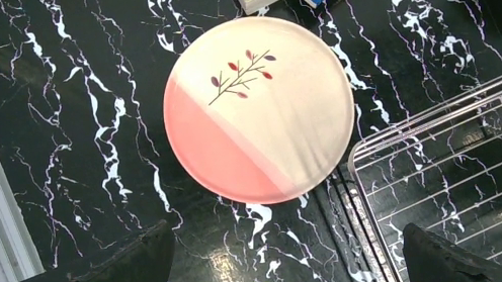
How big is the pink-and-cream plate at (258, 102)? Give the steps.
True span ≈ 20.9 cm
Edges: (164, 110), (353, 110)
Span in the image = 353 - 164 = 189 px
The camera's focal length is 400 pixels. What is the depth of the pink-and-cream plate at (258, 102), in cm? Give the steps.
Depth = focal length × true span / span in the image = 400 × 20.9 / 189 = 44.2 cm
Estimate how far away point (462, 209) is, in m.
0.460
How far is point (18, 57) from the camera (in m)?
0.432
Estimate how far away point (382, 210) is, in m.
0.453
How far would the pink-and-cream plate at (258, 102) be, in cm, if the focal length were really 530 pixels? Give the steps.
Depth = focal length × true span / span in the image = 530 × 20.9 / 189 = 58.6 cm
